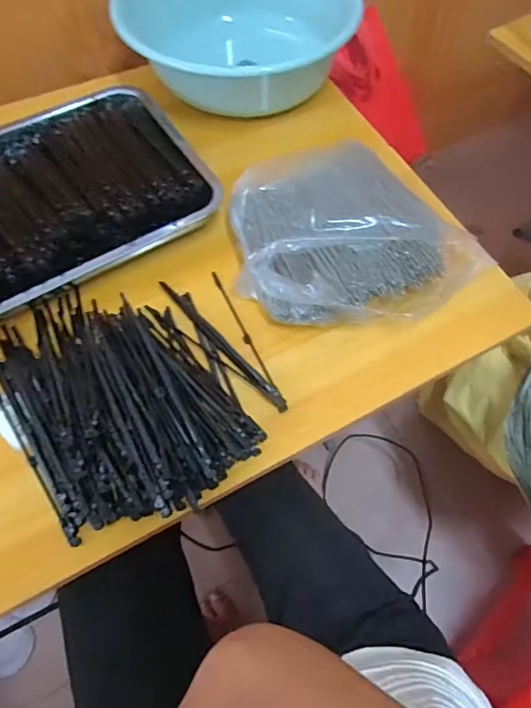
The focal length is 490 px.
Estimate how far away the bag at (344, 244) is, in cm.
52.5
